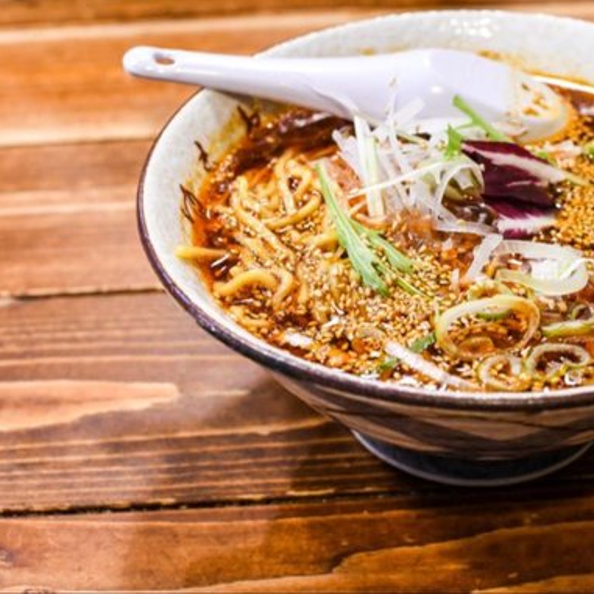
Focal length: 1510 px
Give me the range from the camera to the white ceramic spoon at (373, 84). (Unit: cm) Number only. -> 57.1
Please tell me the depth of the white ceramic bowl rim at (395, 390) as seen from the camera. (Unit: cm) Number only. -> 42.5
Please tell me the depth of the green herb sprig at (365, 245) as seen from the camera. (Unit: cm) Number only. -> 50.9
